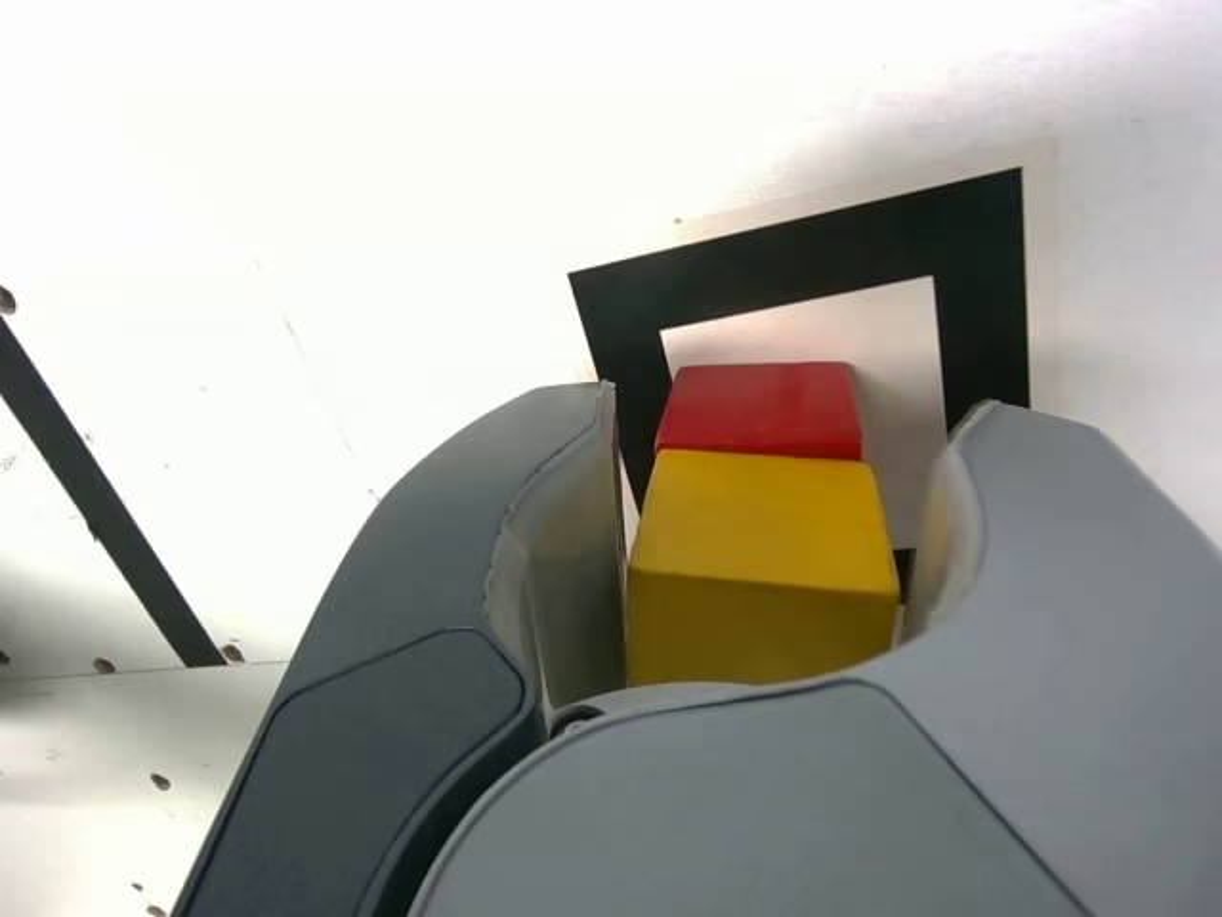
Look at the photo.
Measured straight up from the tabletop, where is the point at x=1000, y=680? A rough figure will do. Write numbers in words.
Twelve centimetres

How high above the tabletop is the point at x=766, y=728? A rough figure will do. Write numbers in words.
Thirteen centimetres

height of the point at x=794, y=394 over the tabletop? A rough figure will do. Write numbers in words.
Two centimetres

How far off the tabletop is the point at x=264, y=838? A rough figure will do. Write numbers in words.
Fourteen centimetres

